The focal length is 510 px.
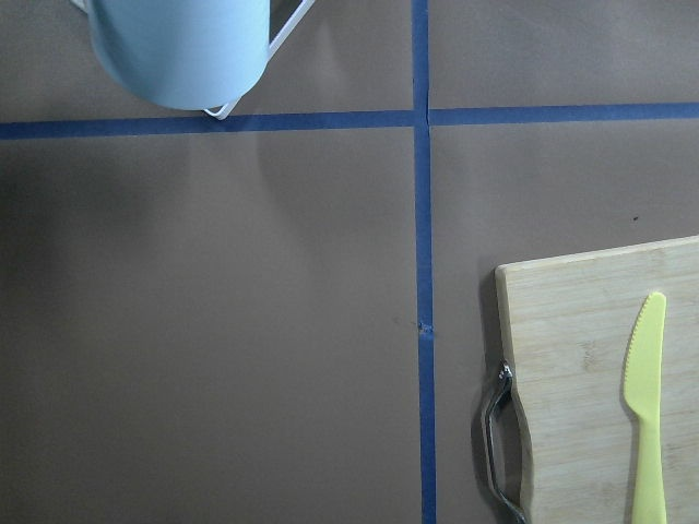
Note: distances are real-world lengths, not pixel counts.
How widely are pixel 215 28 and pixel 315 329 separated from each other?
0.617ft

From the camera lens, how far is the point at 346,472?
0.330 meters

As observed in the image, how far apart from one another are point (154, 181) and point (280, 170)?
0.251 feet

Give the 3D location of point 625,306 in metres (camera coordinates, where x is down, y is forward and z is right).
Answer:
(0.025, 0.313, 0.170)

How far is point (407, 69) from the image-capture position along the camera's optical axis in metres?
0.309

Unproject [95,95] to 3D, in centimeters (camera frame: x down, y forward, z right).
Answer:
(-10.2, 30.4, -15.2)

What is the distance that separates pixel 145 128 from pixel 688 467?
0.403 m

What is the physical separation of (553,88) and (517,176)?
0.057 meters

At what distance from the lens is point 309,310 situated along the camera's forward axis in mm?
320

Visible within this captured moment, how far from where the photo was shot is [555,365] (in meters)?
0.315

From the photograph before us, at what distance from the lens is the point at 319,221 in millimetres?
315

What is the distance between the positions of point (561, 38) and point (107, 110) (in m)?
0.279

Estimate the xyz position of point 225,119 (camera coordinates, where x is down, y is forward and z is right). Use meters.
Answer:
(-0.088, 0.308, -0.076)

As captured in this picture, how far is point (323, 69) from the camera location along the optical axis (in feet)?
1.009

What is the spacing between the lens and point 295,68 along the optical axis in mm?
307

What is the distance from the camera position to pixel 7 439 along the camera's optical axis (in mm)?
318

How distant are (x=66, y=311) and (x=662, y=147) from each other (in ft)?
1.266

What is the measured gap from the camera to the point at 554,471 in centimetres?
32.2
